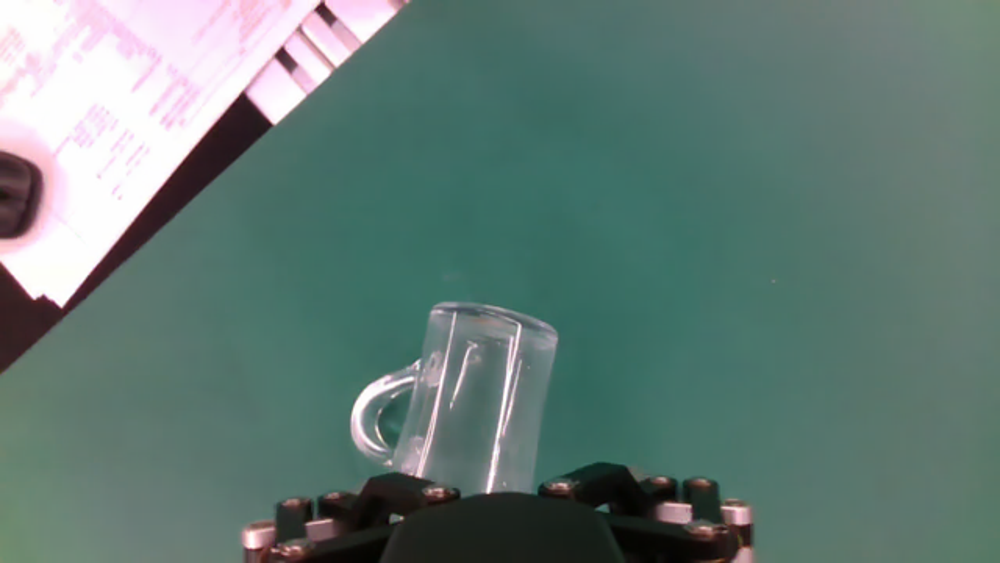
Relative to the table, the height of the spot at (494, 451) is 3.8 centimetres.
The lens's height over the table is 43.0 centimetres.
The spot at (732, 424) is 0.0 centimetres above the table.
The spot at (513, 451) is 3.4 centimetres above the table.
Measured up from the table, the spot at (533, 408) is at 3.6 centimetres.
